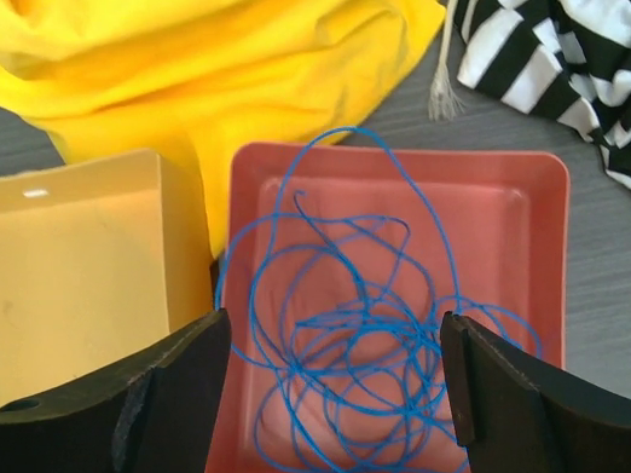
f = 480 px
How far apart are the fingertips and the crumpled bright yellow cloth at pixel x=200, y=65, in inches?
7.5 in
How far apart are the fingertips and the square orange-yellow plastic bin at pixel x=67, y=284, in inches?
9.7 in
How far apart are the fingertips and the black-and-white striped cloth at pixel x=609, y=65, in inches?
8.9 in
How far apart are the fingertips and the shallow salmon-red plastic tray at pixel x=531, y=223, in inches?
7.7 in
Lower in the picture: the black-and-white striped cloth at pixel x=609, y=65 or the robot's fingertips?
the robot's fingertips
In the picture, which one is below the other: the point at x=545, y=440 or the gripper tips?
the point at x=545, y=440
